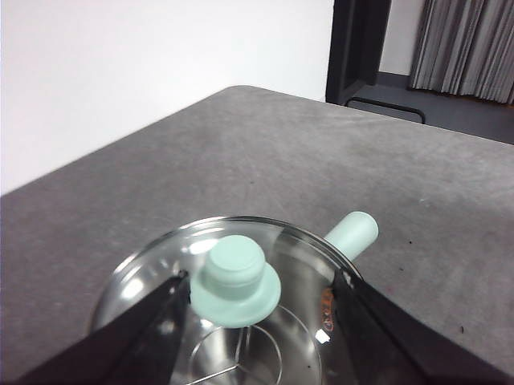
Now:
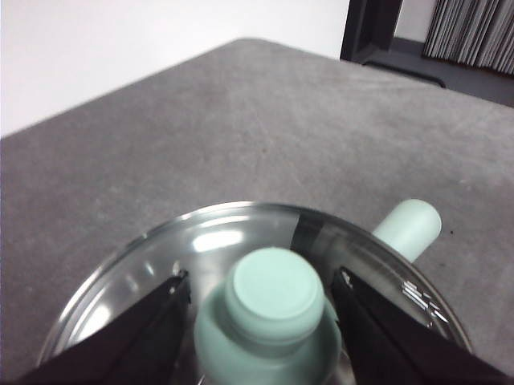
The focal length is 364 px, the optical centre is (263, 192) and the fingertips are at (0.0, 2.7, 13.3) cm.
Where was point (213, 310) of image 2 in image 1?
[200, 278]
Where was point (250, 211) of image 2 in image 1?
[231, 224]
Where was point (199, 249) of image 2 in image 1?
[194, 252]
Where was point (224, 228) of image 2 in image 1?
[212, 236]
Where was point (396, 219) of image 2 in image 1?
[341, 227]
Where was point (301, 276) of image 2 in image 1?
[249, 247]
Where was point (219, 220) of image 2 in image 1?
[208, 230]
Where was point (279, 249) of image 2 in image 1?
[239, 235]
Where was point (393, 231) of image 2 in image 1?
[338, 235]
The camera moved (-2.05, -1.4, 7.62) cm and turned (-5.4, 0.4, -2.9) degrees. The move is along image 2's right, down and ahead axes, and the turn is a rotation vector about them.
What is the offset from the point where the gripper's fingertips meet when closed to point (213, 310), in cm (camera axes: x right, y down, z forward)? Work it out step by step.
Same point in image 1: (200, 278)
Lens distortion: small
With the camera's turn undone = (200, 278) rotated by (5.4, -0.4, 2.9) degrees = (195, 239)
Shift in y = 239 − 310 = -71 px
Pixels from centre = 239 − 192 = 47 px
Depth = (focal length × move down − pixels from centre × move ahead) / shift = (364 × (-1.4) − 47 × 7.62) / (-71) = (-509.6 − 358.14) / (-71) = -867.74 / (-71) = 12.2 cm
Right of the camera = (x − centre x) × depth / focal length = (213 − 263) × 12.2 / 364 = -1.7 cm
Down from the camera = (y − centre y) × depth / focal length = (310 − 192) × 12.2 / 364 = 4.0 cm
From the fingertips = (right, down, depth) − fingertips = (-1.7, 4.0, 12.2) − (0.0, 2.7, 13.3) = (-1.7, 1.3, -1.1) cm
Would the fingertips close on that exact spot? yes
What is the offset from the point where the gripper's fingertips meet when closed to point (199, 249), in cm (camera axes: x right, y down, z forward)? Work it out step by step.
Same point in image 1: (194, 252)
Lens distortion: small
With the camera's turn undone = (194, 252) rotated by (5.4, -0.4, 2.9) degrees = (190, 214)
Shift in y = 214 − 249 = -35 px
Pixels from centre = 214 − 192 = 22 px
Depth = (focal length × move down − pixels from centre × move ahead) / shift = (364 × (-1.4) − 22 × 7.62) / (-35) = (-509.6 − 167.64) / (-35) = -677.24 / (-35) = 19.3 cm
Right of the camera = (x − centre x) × depth / focal length = (199 − 263) × 19.3 / 364 = -3.4 cm
Down from the camera = (y − centre y) × depth / focal length = (249 − 192) × 19.3 / 364 = 3.0 cm
From the fingertips = (right, down, depth) − fingertips = (-3.4, 3.0, 19.3) − (0.0, 2.7, 13.3) = (-3.4, 0.3, 6.0) cm
Would the fingertips close on that exact spot? no
